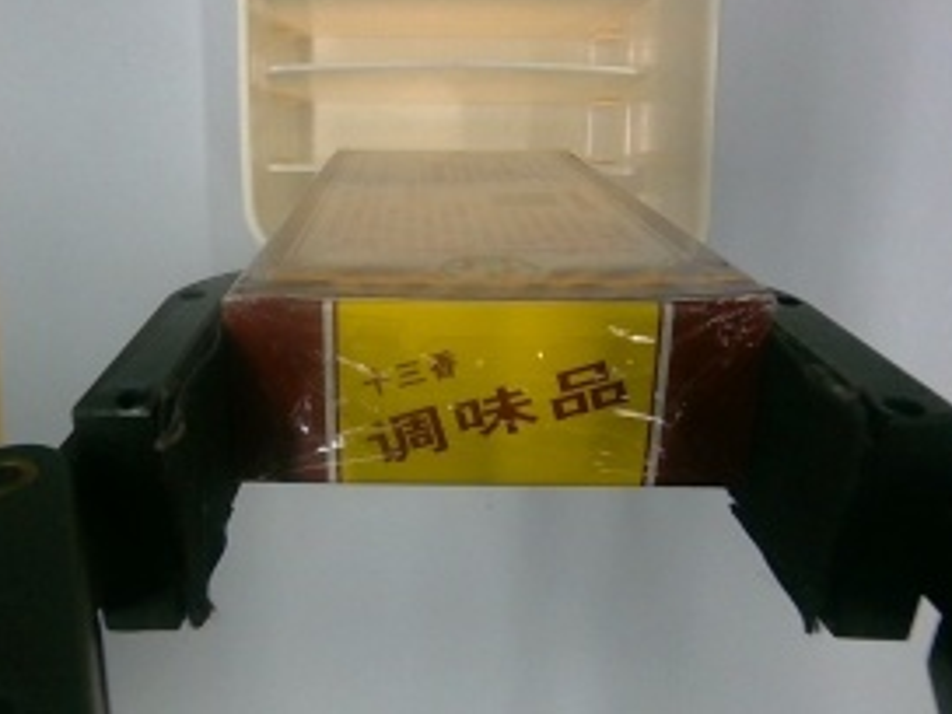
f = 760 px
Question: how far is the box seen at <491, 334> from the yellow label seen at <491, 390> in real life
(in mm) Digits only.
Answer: 7

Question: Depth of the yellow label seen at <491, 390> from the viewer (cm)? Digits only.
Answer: 8.3

